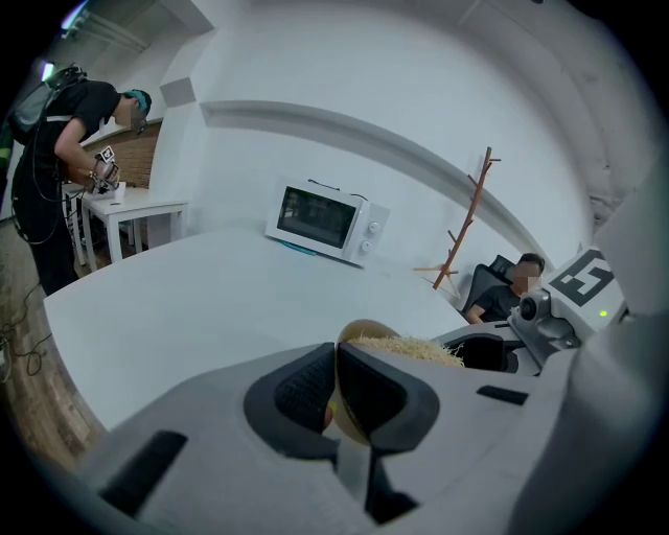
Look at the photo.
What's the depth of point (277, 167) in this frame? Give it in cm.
Its depth is about 91.3 centimeters.

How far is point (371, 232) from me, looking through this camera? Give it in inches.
It's about 22.1 inches away.

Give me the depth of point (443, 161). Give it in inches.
Around 29.5 inches.

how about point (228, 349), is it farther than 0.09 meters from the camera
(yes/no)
yes

